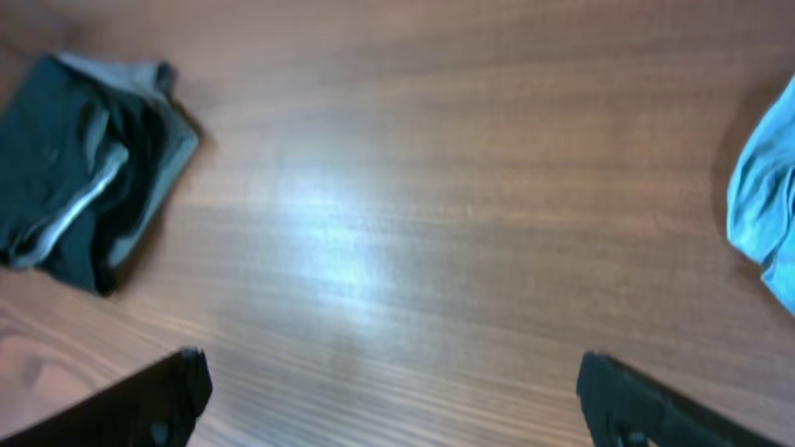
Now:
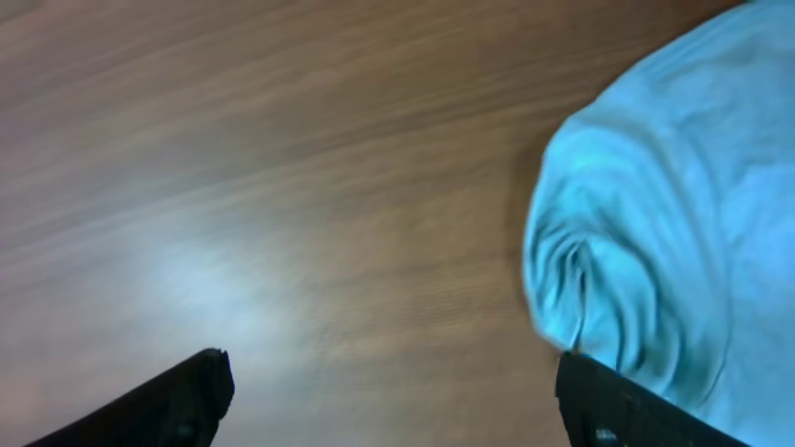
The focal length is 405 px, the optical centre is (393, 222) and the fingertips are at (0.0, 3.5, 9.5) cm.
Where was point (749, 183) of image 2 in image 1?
out of view
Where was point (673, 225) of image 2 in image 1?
out of view
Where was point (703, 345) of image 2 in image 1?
out of view
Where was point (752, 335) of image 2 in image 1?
out of view
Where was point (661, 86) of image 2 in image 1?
out of view
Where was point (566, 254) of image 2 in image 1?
[783, 175]
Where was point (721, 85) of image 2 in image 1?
out of view
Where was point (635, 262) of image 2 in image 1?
out of view
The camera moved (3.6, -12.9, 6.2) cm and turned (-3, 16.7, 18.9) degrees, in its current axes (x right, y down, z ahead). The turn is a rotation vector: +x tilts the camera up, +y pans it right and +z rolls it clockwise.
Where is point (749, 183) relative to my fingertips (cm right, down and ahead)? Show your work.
Same point in image 1: out of view, so can't triangulate
Estimated depth ≈ 22.1 cm
Right of the camera ≈ 19.7 cm
Down from the camera ≈ -2.2 cm
From the fingertips = (right, down, depth) - fingertips = (19.7, -2.2, 22.1) - (0.0, 3.5, 9.5) = (19.7, -5.7, 12.6) cm
Is that point where the fingertips would close? no
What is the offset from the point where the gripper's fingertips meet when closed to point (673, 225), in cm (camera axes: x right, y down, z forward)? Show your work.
Same point in image 1: out of view, so can't triangulate
Estimated depth ≈ 22.5 cm
Right of the camera ≈ 15.8 cm
Down from the camera ≈ 0.2 cm
From the fingertips = (right, down, depth) - fingertips = (15.8, 0.2, 22.5) - (0.0, 3.5, 9.5) = (15.8, -3.3, 13.0) cm
Is that point where the fingertips would close? no
